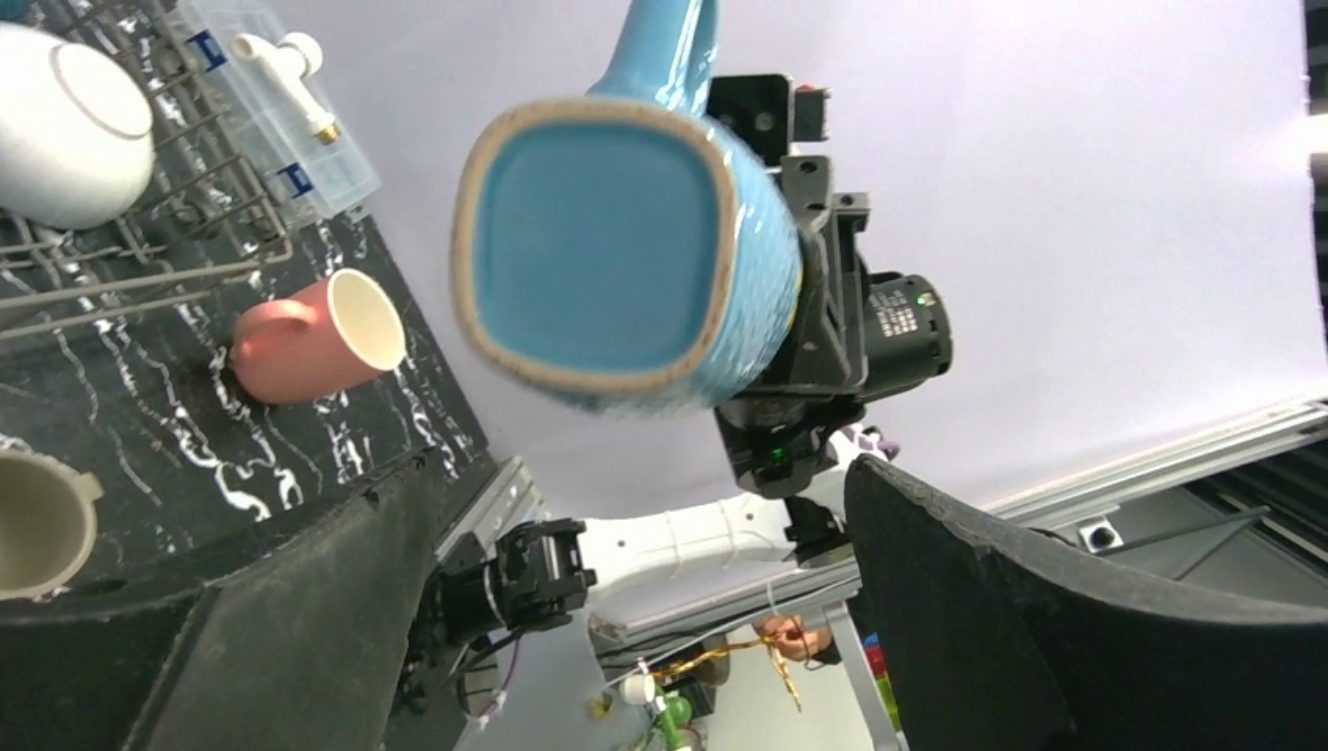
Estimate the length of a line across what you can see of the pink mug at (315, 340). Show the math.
Physical span ≈ 12.2 cm
Edge pixels: (237, 374), (394, 308)
Apparent span = √((394 - 237)² + (374 - 308)²) = 170 px
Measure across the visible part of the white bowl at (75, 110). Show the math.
Physical span ≈ 10.5 cm
Edge pixels: (77, 44), (77, 229)
Apparent span = 229 - 44 = 185 px
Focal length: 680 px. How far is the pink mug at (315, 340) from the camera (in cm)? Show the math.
Depth = focal length · physical span / apparent span = 680 · 12.2 / 170 = 48.8 cm
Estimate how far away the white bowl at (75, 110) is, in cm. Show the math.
Depth = focal length · physical span / apparent span = 680 · 10.5 / 185 = 38.6 cm
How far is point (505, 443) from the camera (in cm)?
88.3
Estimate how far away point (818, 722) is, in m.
2.886
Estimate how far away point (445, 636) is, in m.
0.598
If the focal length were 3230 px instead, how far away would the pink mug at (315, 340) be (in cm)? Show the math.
Depth = focal length · physical span / apparent span = 3230 · 12.2 / 170 = 231.8 cm
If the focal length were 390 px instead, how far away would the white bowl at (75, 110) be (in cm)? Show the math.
Depth = focal length · physical span / apparent span = 390 · 10.5 / 185 = 22.1 cm
